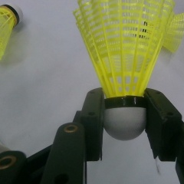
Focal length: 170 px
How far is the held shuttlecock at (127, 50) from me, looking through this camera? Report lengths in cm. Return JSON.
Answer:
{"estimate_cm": 7.6}
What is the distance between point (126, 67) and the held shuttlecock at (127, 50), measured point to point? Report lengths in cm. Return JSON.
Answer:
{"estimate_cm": 0.8}
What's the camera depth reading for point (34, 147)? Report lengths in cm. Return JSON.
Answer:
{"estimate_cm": 18.1}
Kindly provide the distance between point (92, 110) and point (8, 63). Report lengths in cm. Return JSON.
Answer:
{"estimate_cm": 17.9}
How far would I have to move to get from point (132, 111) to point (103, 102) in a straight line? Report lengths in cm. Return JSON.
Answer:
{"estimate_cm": 1.5}
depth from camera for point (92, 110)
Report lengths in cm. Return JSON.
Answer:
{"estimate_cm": 7.3}
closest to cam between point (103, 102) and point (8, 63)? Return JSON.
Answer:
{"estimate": "point (103, 102)"}
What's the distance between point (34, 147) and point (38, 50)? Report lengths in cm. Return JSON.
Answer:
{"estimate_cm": 12.6}
